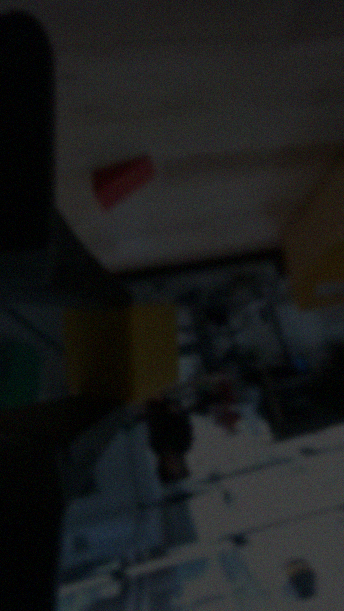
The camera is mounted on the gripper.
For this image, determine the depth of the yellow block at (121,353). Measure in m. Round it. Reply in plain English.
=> The camera is 0.10m from the yellow block at (121,353).
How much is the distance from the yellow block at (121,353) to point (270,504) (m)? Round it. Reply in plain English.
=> Somewhere around 4.60m.
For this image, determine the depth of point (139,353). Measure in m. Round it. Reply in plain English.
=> 0.10m or so.
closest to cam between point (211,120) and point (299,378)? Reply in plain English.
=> The closer one is point (211,120).
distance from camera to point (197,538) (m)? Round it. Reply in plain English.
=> Looks like 3.72m.
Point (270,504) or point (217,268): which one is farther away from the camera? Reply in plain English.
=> Point (270,504), it's more distant.
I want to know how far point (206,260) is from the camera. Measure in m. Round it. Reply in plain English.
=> I'd say 0.53m.
